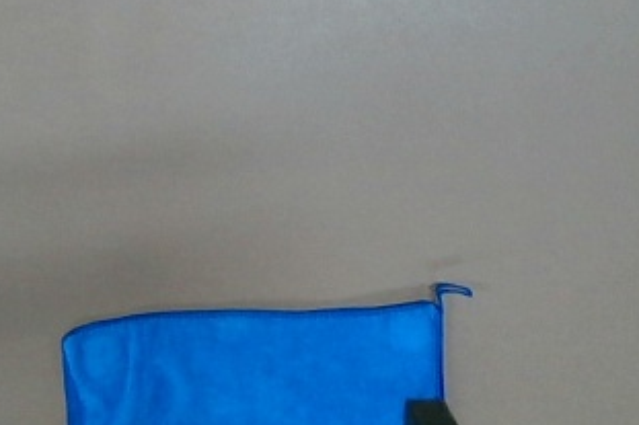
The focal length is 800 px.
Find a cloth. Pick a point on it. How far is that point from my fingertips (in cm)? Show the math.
Where the fingertips would meet: at (170, 415), depth: about 16.4 cm
Cloth: at (192, 405), depth: about 61.6 cm
Ahead = object depth - fingertip depth = 61.6 - 16.4 = 45.2 cm
Right of the fingertips: about -1.3 cm
Down from the fingertips: about 15.7 cm
Total distance = sqrt(ahead^2 + right^2 + down^2) = sqrt(45.2^2 + (-1.3)^2 + 15.7^2) = 47.9 cm
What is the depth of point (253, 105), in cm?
58.8
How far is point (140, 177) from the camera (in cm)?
59.9
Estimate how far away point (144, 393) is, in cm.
61.6
